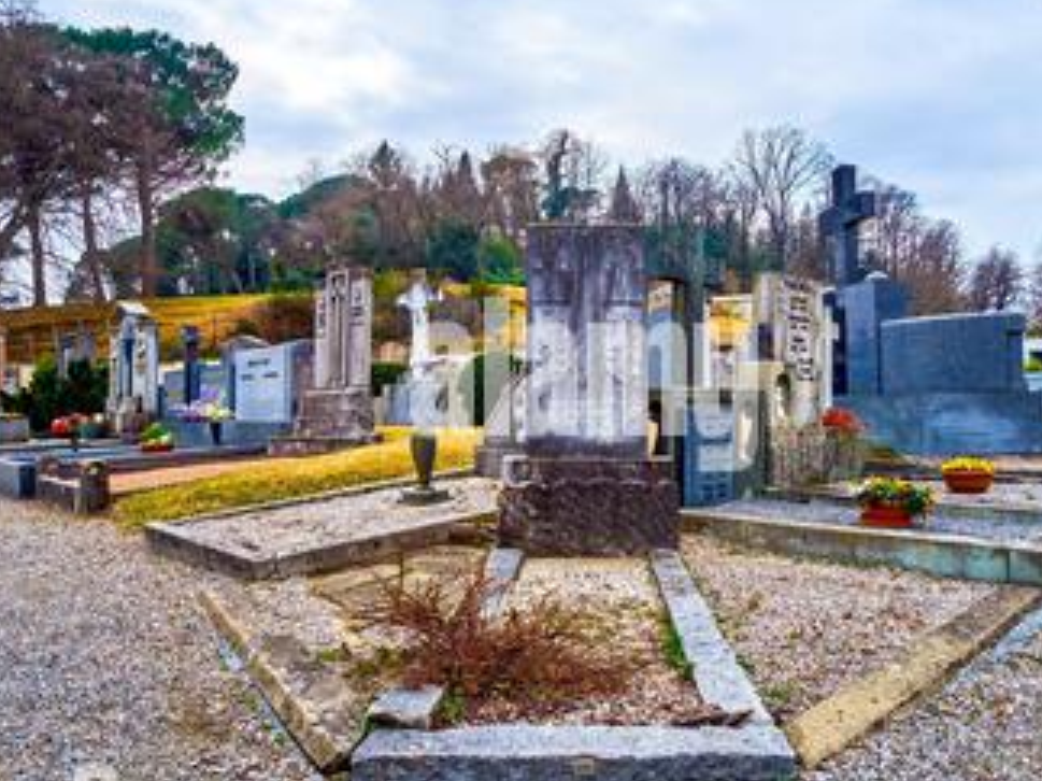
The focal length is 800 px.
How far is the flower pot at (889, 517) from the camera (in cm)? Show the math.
Opposite edges: (859, 516), (913, 519)
Real span ≈ 41.5 cm
Span in pixels = √((913 - 859)² + (519 - 516)²) = 54 px
Depth = focal length · real span / span in pixels = 800 · 41.5 / 54 = 614.8 cm
